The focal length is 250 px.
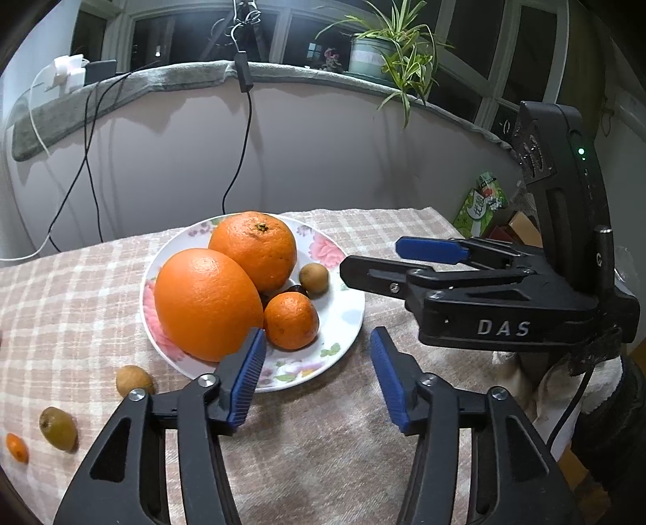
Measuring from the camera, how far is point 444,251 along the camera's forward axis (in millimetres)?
175

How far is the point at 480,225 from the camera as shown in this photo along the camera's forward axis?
26.18 inches

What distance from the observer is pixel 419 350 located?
202 millimetres

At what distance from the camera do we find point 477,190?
66.2cm

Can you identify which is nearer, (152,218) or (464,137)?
(152,218)

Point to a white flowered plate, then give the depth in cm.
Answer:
(347, 319), 18.2 cm

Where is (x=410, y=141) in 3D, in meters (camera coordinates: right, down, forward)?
(0.206, -0.285, 0.481)

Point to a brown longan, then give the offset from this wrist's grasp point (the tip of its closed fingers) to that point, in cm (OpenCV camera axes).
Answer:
[314, 278], offset (-0.3, -2.7, 6.9)

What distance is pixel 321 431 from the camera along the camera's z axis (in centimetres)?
13.9

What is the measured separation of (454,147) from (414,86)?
1.144 ft

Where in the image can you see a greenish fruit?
[59, 428]

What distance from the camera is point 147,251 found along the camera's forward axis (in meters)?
0.225

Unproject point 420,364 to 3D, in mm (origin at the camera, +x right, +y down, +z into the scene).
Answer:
(88, 82, 191)

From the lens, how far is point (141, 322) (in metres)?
0.167

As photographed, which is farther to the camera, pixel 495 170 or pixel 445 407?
pixel 495 170

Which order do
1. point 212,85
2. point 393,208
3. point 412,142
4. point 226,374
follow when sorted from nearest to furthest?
point 226,374
point 212,85
point 412,142
point 393,208

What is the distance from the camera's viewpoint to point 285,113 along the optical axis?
0.351m

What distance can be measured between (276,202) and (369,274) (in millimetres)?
389

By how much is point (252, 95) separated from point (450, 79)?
1.587 m

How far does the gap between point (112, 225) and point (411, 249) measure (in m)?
0.491

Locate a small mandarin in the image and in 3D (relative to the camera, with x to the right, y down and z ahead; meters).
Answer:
(292, 321), at (-0.017, 0.033, 0.155)
